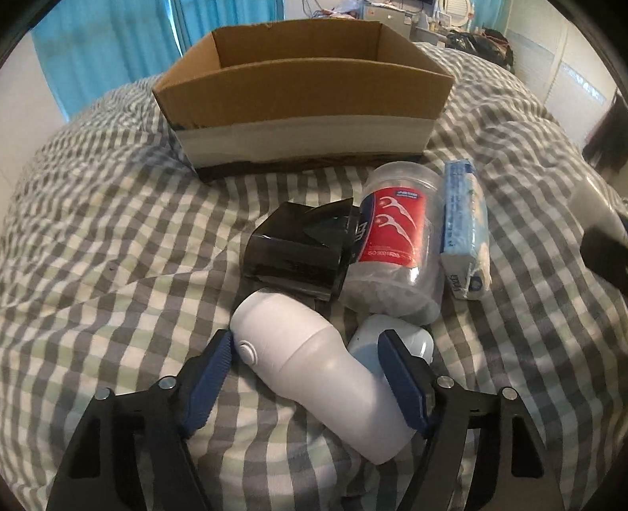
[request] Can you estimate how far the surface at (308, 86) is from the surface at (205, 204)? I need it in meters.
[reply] about 0.114 m
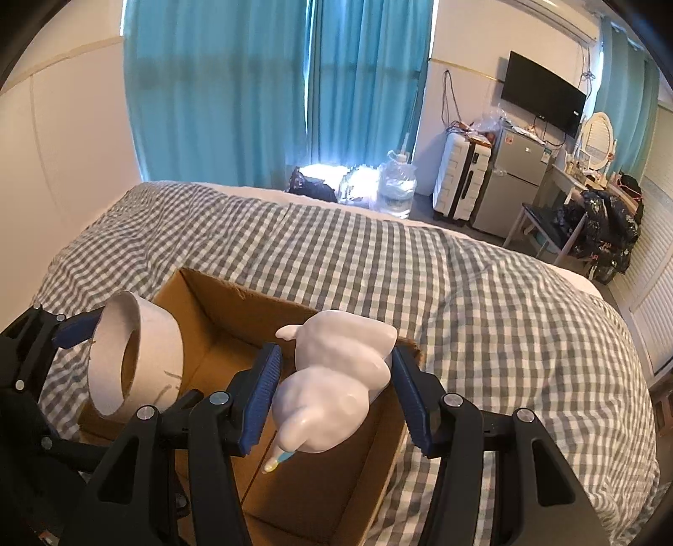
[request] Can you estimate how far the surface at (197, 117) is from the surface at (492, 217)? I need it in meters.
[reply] about 1.882 m
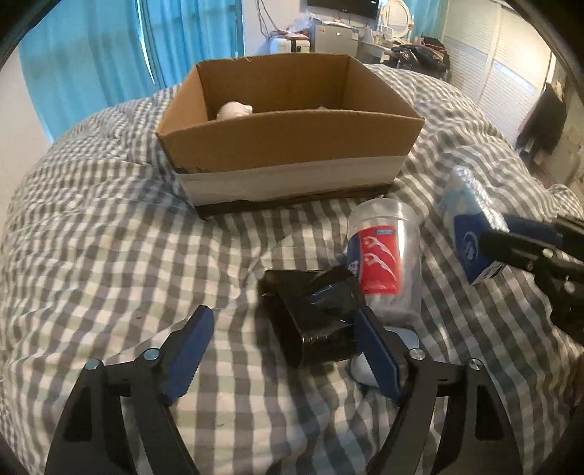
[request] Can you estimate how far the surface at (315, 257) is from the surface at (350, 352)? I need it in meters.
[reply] about 0.088 m
